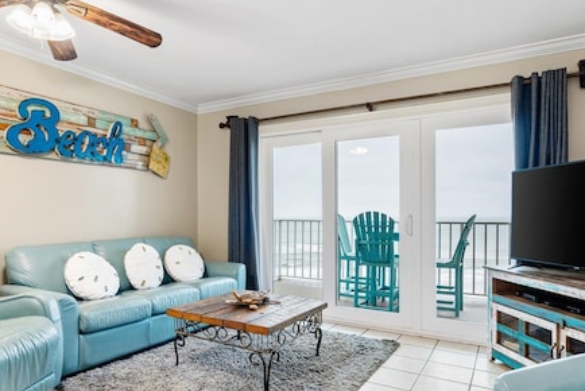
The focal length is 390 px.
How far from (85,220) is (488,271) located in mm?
3433

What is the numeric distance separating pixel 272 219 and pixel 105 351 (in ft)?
7.49

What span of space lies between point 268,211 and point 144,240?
1394mm

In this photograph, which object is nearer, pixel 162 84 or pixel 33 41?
pixel 33 41

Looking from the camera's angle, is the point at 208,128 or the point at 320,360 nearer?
the point at 320,360

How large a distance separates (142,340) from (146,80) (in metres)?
2.50

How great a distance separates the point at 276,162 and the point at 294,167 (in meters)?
0.23

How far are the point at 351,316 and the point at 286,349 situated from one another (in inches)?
43.2

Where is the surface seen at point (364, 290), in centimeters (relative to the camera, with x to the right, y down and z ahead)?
(71, 97, 398)

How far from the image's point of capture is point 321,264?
412 centimetres

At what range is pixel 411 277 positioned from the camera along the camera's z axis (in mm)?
3698

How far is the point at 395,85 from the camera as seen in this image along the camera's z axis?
12.6 ft

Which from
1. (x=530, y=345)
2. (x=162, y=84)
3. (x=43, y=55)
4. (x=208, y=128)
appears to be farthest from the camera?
(x=208, y=128)

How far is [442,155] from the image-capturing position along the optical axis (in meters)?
3.66

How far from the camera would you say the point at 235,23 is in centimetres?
278

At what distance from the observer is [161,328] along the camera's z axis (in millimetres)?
3056

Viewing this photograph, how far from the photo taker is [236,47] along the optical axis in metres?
3.19

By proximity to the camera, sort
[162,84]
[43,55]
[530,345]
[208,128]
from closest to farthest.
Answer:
[530,345]
[43,55]
[162,84]
[208,128]

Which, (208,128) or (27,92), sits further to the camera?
(208,128)

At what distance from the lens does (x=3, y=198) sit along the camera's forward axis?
2.84 m

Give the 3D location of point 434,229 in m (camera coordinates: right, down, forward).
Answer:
(1.26, 0.32, 3.63)

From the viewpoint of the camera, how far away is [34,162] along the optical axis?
121 inches

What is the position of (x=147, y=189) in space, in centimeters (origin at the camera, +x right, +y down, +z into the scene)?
(-158, -6, 412)
